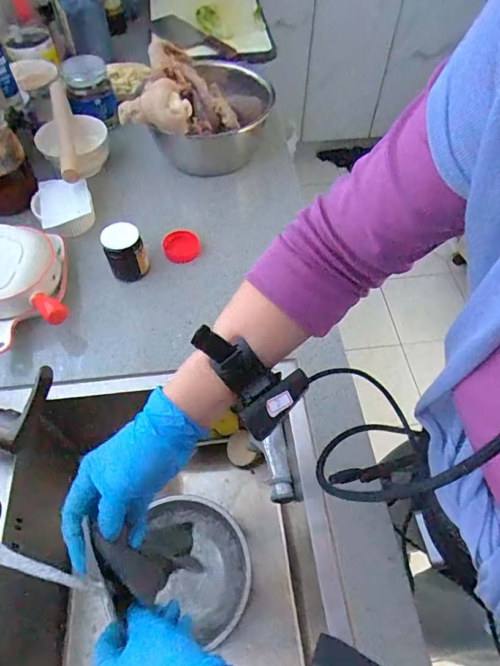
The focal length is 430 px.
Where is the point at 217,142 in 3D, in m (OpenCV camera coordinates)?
(-0.058, -0.326, 0.758)

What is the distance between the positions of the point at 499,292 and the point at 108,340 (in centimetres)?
52.1

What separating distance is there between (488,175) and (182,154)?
24.31 inches

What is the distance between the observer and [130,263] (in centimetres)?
65.5

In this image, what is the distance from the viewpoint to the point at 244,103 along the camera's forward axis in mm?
922

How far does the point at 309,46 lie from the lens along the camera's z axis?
1501mm

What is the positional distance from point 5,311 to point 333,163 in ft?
4.986

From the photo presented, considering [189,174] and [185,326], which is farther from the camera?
[189,174]

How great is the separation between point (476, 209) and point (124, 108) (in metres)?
0.590

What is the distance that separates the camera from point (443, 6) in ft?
5.254

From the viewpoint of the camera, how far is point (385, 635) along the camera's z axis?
419mm

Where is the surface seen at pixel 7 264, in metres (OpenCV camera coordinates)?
(-0.338, -0.093, 0.600)

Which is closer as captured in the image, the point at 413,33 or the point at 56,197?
the point at 56,197

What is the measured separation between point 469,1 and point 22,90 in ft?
5.335

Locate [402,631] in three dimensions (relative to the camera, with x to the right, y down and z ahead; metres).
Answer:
(0.153, 0.302, 0.419)

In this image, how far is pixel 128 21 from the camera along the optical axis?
1.163 meters

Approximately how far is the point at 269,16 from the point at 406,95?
751 mm

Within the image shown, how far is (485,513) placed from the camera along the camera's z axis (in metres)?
0.339

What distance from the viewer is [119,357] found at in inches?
24.15

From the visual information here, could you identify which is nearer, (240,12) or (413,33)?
(240,12)

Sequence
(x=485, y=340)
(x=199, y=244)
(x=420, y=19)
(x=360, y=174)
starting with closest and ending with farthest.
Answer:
(x=485, y=340) → (x=360, y=174) → (x=199, y=244) → (x=420, y=19)

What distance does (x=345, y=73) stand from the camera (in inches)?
64.06

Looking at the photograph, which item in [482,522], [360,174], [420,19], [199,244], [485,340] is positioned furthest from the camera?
[420,19]
